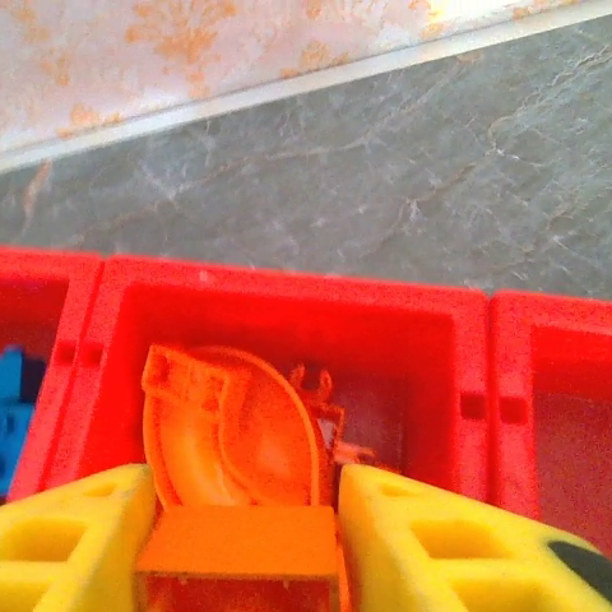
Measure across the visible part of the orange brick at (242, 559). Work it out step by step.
Real span ≈ 3.1 cm
Edge pixels: (139, 559), (337, 559)
Apparent span = 337 - 139 = 198 px
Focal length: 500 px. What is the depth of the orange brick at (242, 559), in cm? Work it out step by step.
Distance from the camera = focal length * real span / apparent span = 500 * 3.1 / 198 = 7.8 cm
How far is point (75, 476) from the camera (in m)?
0.142
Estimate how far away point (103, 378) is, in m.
0.152
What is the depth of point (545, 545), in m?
0.063
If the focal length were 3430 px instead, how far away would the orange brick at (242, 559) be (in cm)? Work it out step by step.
Distance from the camera = focal length * real span / apparent span = 3430 * 3.1 / 198 = 53.7 cm
